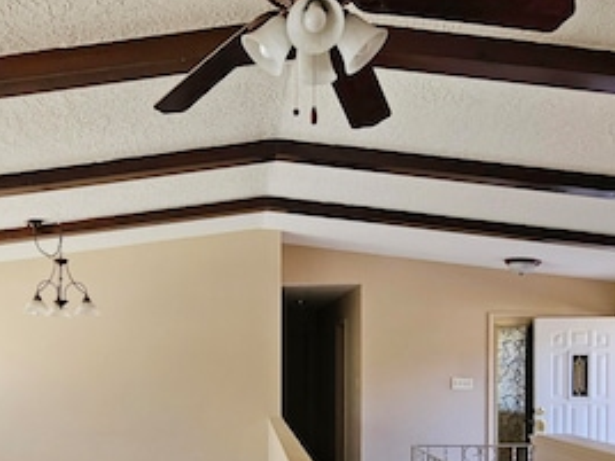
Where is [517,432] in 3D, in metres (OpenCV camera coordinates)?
(2.18, 2.15, 6.82)

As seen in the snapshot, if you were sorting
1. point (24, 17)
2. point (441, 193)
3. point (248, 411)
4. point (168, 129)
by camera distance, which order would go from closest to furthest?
point (24, 17) → point (168, 129) → point (441, 193) → point (248, 411)

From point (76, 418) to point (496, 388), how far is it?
4.21m

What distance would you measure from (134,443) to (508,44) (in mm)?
4594

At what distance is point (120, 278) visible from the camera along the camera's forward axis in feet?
19.0

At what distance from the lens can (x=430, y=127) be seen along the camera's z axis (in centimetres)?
334

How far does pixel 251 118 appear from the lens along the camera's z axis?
133 inches

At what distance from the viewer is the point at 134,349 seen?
18.7ft

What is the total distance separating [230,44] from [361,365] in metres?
5.34

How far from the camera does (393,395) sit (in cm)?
662

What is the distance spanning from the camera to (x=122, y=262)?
19.1 ft

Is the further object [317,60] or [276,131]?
[276,131]

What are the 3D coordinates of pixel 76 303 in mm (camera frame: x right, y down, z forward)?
(-2072, 665, 5642)

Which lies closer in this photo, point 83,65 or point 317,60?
point 317,60

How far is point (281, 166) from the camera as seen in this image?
426cm

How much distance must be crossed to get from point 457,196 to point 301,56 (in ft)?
10.5

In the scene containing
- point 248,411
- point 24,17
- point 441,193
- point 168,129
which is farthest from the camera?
point 248,411

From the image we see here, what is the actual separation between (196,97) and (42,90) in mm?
746

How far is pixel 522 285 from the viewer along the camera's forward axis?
7.04 metres

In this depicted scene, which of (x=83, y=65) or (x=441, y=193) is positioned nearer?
(x=83, y=65)

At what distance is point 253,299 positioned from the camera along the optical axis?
19.3 feet

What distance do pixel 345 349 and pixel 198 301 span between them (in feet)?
8.08

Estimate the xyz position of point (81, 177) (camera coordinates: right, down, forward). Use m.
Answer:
(-1.25, -0.27, 3.59)
